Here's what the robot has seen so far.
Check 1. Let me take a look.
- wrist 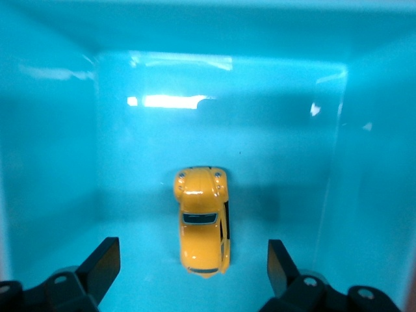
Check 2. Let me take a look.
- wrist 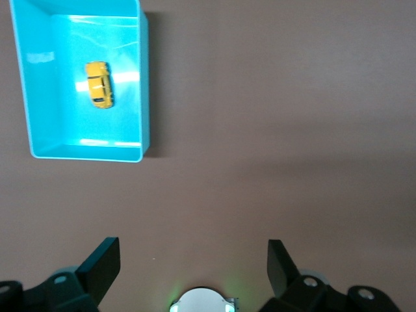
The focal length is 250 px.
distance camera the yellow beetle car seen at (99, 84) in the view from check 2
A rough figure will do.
Approximately 566 millimeters
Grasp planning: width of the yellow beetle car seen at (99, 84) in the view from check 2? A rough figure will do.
Approximately 46 millimeters
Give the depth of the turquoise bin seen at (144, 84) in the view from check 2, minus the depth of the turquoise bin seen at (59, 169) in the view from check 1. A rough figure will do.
359 millimeters
